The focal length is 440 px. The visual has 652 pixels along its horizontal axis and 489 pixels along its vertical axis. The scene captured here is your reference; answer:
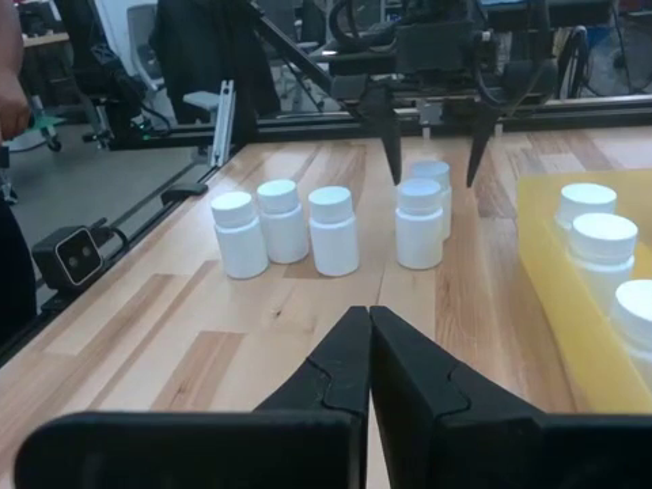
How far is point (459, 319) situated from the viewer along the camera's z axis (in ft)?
1.054

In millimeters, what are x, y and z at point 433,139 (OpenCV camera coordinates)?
(167, -163, 681)

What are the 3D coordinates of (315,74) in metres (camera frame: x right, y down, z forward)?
(-0.016, -0.275, 0.710)

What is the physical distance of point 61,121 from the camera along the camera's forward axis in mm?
3801

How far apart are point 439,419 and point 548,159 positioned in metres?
0.593

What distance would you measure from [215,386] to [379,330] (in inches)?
9.13

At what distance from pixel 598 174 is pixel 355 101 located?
20.8 cm

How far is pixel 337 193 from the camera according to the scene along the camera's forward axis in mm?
367

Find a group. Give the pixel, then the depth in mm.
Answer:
(284, 222), 391 mm

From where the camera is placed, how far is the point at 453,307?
334 millimetres

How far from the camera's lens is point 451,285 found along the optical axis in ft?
1.174

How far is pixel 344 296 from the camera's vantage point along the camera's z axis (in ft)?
1.184

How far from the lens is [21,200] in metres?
2.930

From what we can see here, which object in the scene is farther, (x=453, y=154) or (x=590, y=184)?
(x=453, y=154)

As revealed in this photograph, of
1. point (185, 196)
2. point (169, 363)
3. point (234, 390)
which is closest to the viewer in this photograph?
point (234, 390)

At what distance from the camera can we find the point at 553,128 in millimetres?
670

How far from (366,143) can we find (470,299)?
1.381 ft

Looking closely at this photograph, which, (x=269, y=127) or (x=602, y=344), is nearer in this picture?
(x=602, y=344)
